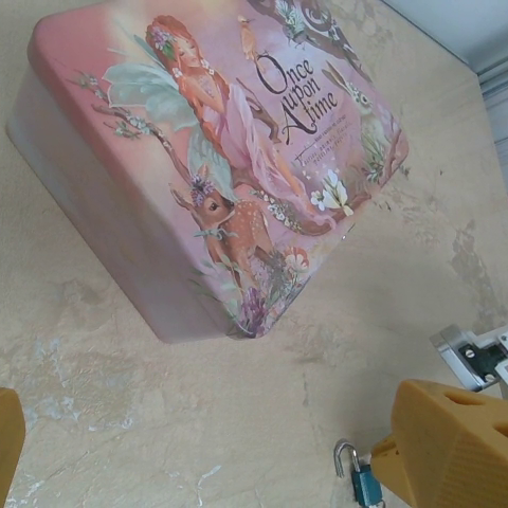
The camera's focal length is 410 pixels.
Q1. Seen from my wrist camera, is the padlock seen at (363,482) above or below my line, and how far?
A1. 9.2 inches down in the wrist view.

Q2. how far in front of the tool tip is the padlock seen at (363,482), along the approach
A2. Estimated 5.6 inches.

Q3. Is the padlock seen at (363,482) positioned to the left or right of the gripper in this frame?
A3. Right, as far as I can tell.

